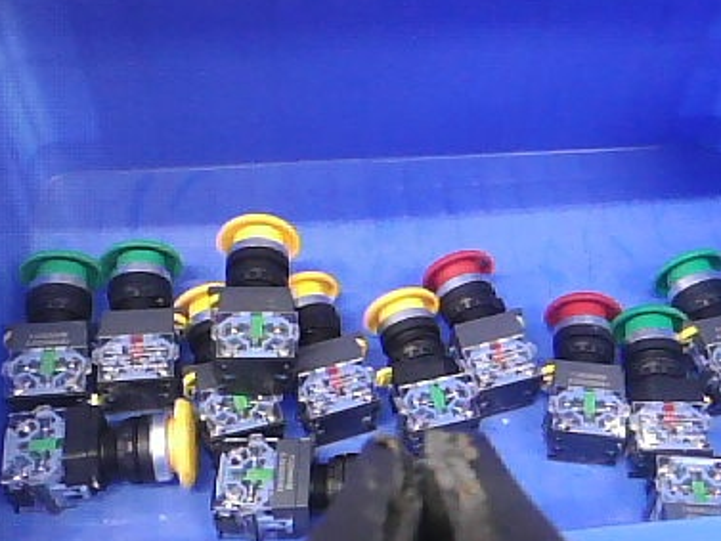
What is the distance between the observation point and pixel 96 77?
47.8cm

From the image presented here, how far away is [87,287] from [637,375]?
258mm

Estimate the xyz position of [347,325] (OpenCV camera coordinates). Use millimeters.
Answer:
(-7, 28, 470)

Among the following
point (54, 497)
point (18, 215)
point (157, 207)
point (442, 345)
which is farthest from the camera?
point (157, 207)

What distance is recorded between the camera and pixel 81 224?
50.5 cm

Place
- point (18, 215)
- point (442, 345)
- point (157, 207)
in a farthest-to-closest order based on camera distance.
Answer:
point (157, 207), point (18, 215), point (442, 345)

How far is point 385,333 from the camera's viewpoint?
443 millimetres

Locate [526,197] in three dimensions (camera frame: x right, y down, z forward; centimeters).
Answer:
(9.4, -4.1, 53.0)

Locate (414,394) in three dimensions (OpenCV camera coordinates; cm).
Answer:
(2.4, 5.5, 41.7)

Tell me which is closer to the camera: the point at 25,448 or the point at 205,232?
the point at 25,448

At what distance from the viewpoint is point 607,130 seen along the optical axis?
542mm

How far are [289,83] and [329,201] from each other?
69 mm

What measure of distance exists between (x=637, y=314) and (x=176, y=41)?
0.26 metres

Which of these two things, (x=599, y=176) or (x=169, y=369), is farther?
(x=599, y=176)

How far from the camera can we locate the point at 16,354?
420 mm

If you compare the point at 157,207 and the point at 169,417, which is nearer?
the point at 169,417

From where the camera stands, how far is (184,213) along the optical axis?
0.51m

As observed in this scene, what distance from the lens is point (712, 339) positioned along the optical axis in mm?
435

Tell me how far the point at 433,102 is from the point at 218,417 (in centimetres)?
21.3

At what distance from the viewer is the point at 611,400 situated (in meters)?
0.41

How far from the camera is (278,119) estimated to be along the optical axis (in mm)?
511

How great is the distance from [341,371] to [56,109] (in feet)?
0.67

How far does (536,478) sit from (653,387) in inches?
2.64
